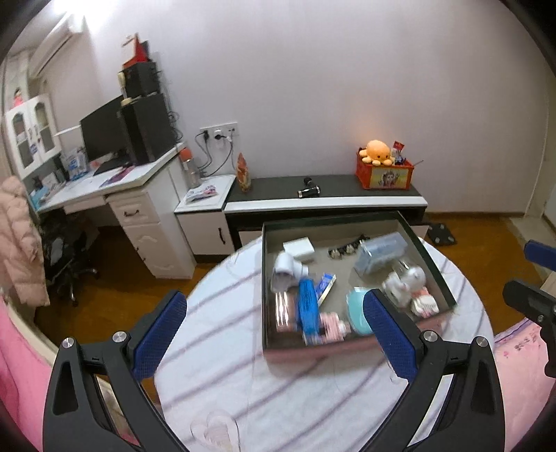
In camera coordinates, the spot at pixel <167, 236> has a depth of 1059 millimeters.
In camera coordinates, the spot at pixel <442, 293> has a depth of 242 millimeters.
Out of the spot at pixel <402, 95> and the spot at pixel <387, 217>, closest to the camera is the spot at pixel <387, 217>.
